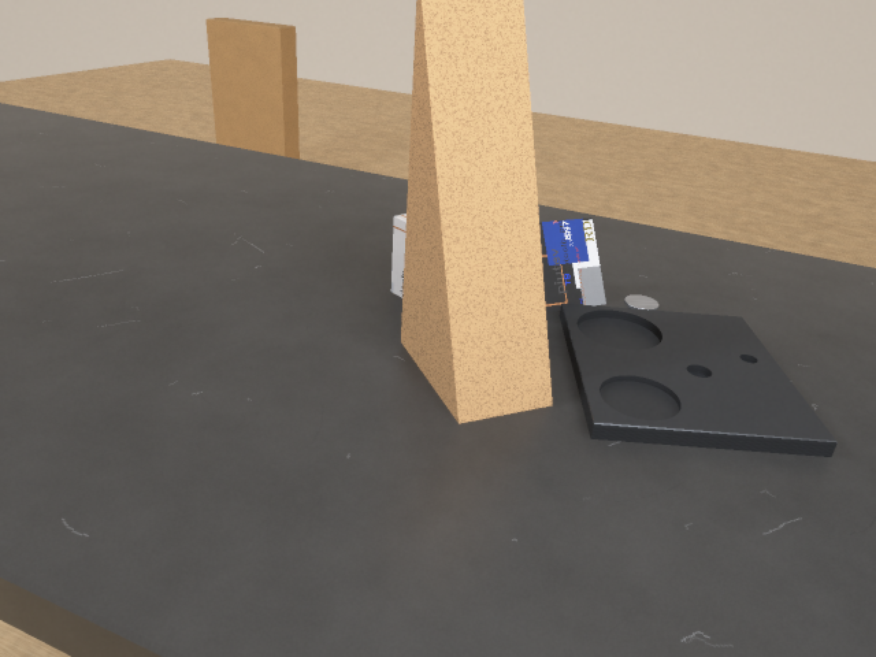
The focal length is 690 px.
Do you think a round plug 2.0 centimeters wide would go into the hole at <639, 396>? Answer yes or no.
yes
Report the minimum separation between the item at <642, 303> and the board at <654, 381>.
1.5 centimeters
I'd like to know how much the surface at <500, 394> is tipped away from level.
67 deg
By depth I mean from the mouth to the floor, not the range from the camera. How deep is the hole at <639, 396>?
0.3 centimeters
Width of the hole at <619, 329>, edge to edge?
4.9 centimeters
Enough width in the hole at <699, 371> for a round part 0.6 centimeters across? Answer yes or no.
yes
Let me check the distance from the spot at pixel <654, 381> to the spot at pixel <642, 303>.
11.1 centimeters
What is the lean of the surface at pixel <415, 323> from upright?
0 deg
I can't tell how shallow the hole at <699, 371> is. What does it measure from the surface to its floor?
0.5 centimeters
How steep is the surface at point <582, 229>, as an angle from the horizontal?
57 deg
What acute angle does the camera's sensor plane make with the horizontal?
62 deg
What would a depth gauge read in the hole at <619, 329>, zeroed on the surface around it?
0.5 centimeters
